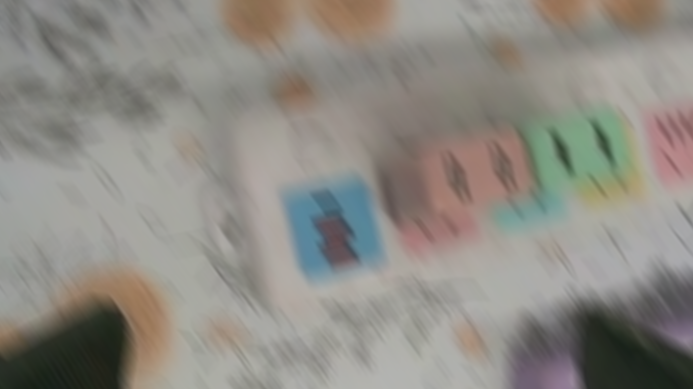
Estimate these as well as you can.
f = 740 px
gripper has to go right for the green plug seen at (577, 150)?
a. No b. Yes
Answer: b
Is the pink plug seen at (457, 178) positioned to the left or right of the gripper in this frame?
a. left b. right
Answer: b
